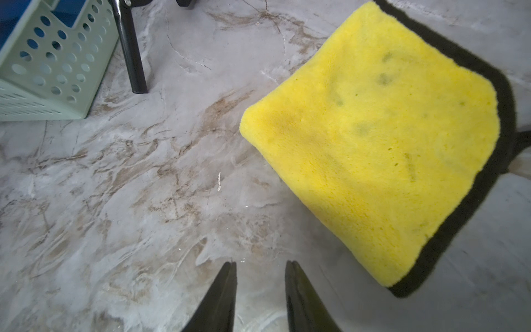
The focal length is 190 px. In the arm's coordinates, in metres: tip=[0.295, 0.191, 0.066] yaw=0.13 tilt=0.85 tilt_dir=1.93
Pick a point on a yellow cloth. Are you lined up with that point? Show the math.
Yellow cloth: pixel (375, 132)
Going straight down, the gripper lands at: (279, 260)
Gap right in the image: about 0.077 m
Gap up in the image: about 0.084 m
Image right, in the arm's axes = (cos(yaw), sin(yaw)) = (cos(0.13), sin(0.13)) = (0.992, 0.130)
Image up, in the arm's axes = (-sin(yaw), cos(yaw)) = (-0.130, 0.992)
Move = gap right * image right + gap up * image up = 0.077 * (0.992, 0.130) + 0.084 * (-0.130, 0.992) = (0.065, 0.093) m
New position = tip + move = (0.295, 0.191) + (0.065, 0.093) = (0.360, 0.284) m
Distance to move = sqrt(0.065^2 + 0.093^2) = 0.113 m
Lined up (within 0.02 m)? 0.113 >= 0.02, so no
